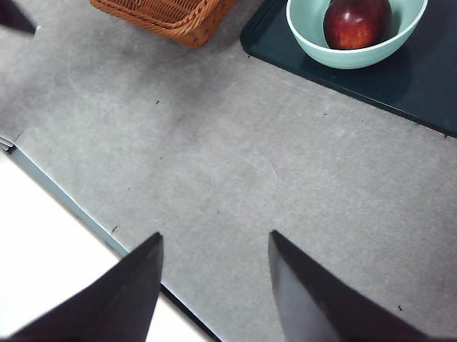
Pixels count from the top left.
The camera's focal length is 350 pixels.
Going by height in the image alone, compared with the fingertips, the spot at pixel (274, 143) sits higher.
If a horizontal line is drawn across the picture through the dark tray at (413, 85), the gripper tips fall below it.
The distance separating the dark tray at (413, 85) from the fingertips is 29 cm.
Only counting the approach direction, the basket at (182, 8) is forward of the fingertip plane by 40 cm.
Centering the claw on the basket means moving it 4 cm to the left and 9 cm up.
